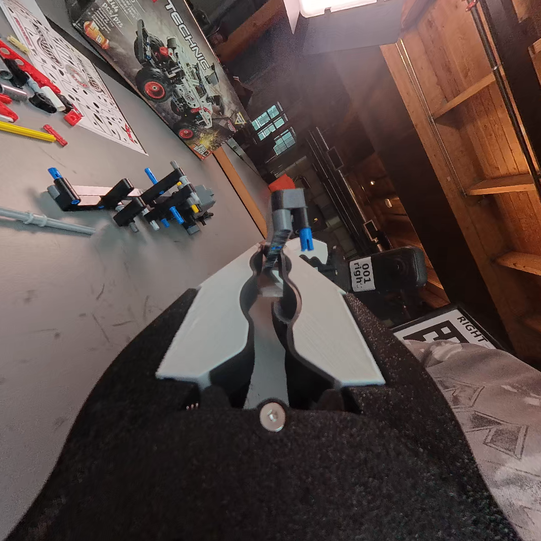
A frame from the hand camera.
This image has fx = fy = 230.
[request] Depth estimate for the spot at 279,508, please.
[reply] Roughly 3.9 cm from the viewpoint.
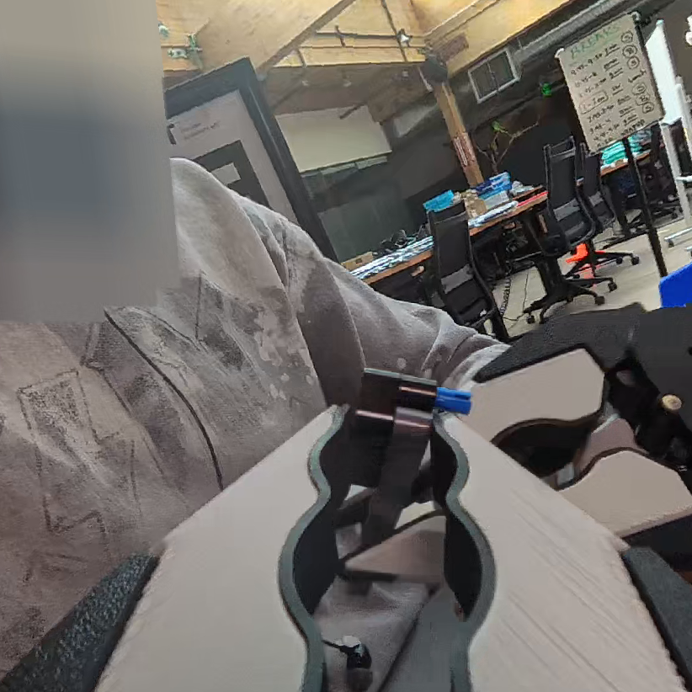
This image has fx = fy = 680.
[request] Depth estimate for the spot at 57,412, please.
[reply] Roughly 28.8 cm from the viewpoint.
